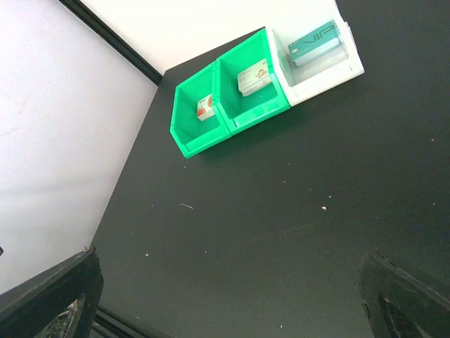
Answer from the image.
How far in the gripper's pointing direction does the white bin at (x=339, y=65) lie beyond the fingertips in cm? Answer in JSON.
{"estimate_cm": 37.3}
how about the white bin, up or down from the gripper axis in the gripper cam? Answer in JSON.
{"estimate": "up"}
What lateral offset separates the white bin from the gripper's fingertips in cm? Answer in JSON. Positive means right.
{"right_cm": 16.9}
